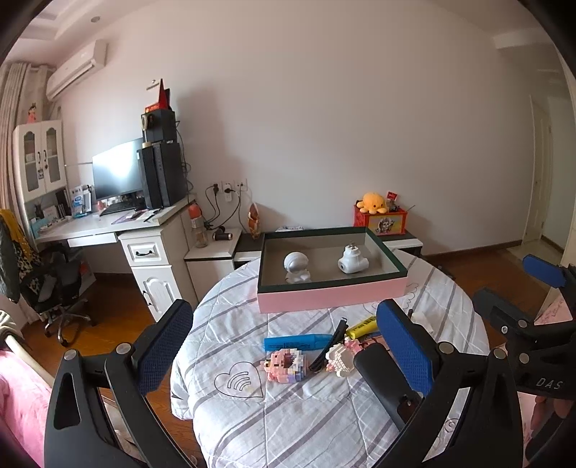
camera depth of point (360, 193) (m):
1.47
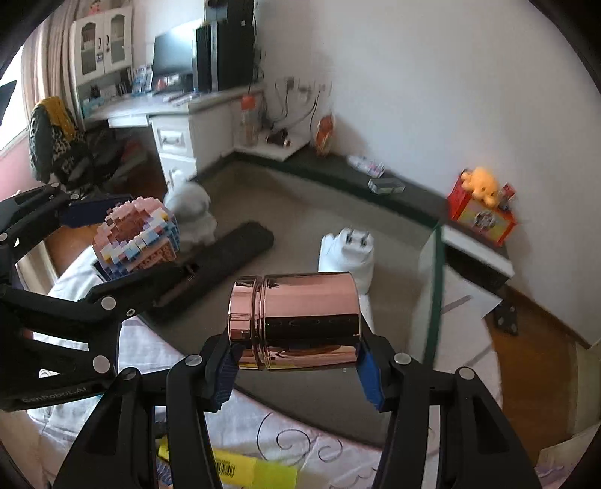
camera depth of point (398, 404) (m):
0.05
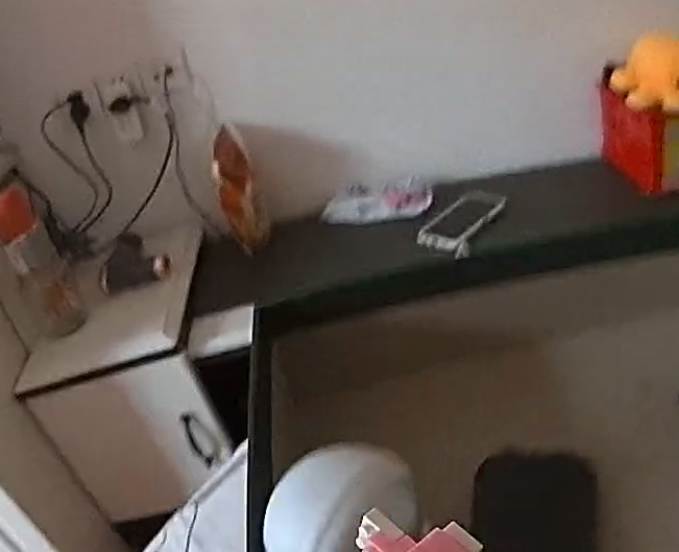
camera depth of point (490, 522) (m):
0.20
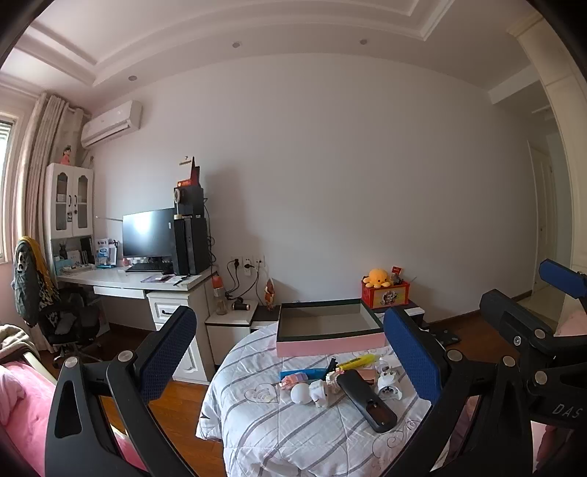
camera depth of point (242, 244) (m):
1.67
